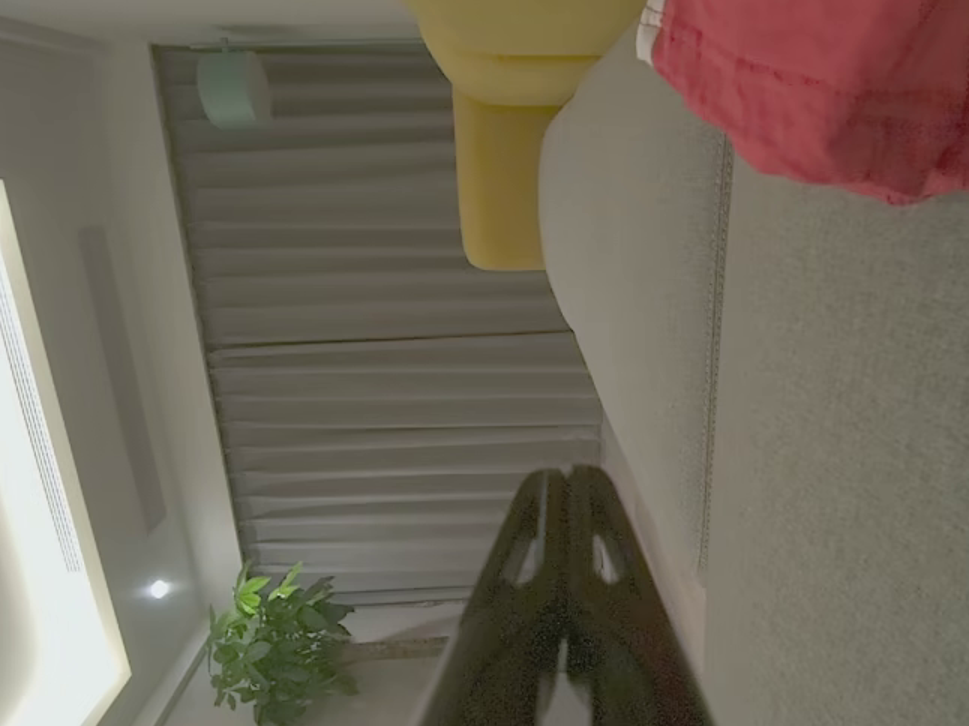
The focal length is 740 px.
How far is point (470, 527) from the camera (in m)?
4.22
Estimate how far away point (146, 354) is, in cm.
368.7
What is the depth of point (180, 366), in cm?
372.4
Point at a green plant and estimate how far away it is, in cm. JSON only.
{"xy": [281, 632], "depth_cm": 355.8}
